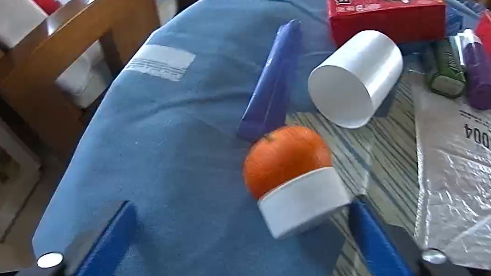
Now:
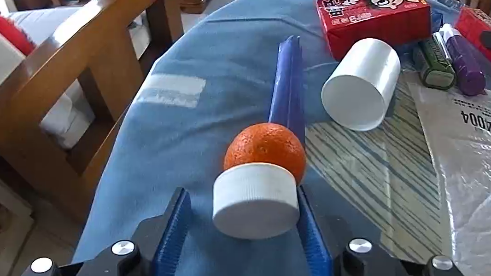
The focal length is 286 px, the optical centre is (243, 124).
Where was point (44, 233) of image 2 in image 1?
[49, 187]
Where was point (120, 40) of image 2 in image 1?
[145, 7]
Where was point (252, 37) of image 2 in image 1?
[254, 16]
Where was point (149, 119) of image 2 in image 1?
[132, 88]
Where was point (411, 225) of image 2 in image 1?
hidden
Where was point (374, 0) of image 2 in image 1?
out of view
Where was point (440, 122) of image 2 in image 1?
[439, 132]
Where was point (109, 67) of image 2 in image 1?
[131, 32]
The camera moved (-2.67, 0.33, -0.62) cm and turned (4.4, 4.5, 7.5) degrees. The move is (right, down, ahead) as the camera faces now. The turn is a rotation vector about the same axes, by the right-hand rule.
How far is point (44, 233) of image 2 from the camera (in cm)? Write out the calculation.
Match in image 1: (49, 187)
Lens distortion: too large to triangulate
Estimated depth: about 82.2 cm
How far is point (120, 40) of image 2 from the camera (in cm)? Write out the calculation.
Match in image 1: (145, 7)
Lens distortion: too large to triangulate
Estimated depth: about 80.8 cm
